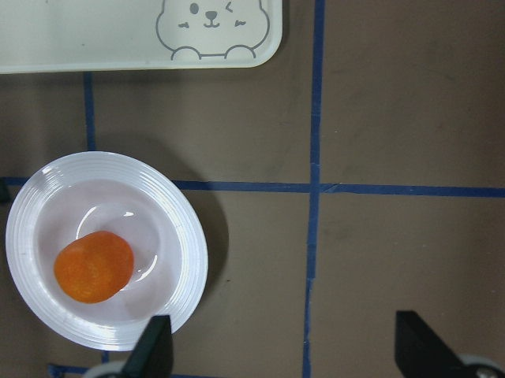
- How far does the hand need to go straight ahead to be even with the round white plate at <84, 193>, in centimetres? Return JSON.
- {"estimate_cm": 23.8}
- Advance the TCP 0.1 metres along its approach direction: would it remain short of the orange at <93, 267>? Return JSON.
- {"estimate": true}
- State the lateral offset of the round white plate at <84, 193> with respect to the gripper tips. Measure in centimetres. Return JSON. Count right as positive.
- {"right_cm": -19.6}
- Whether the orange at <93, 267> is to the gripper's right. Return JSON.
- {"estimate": false}
